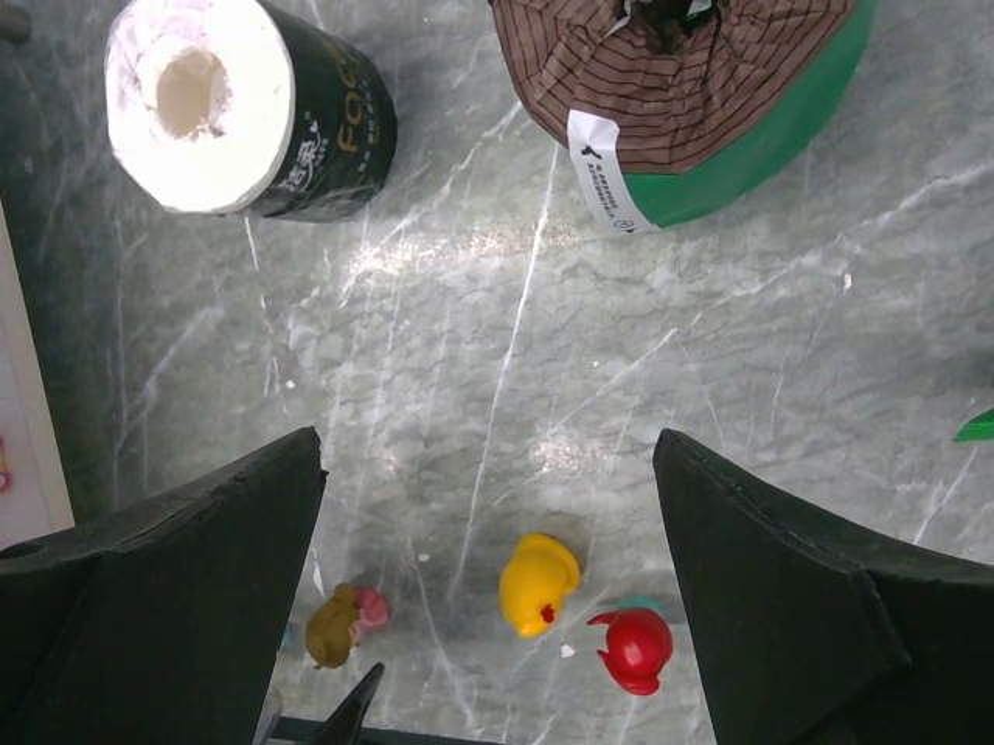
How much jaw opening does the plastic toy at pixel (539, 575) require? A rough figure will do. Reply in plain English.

4 centimeters, roughly.

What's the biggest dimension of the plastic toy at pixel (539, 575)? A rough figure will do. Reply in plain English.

Around 5 centimeters long.

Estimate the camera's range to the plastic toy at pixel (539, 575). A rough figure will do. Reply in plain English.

Maybe 33 centimeters.

